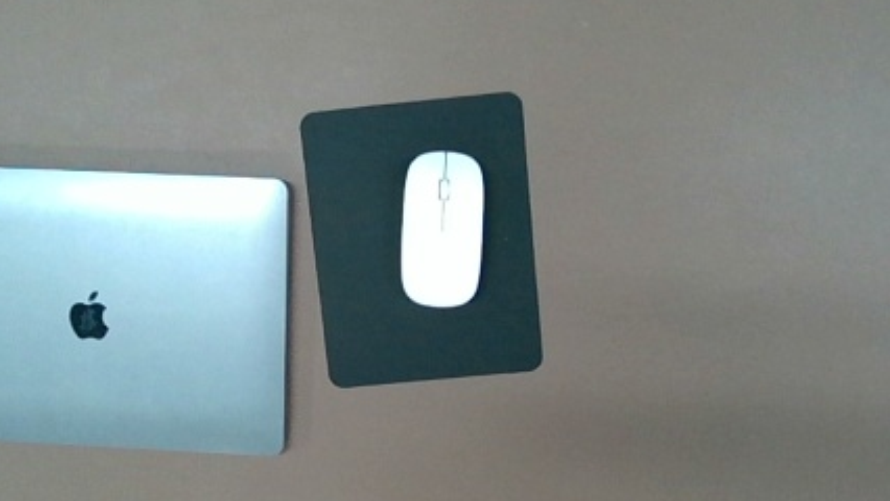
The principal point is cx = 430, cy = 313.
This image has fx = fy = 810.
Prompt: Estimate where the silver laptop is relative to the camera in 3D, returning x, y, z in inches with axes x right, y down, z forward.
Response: [-9.7, -0.1, 24.1]

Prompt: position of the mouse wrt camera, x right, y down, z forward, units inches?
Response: [0.4, -3.8, 22.9]

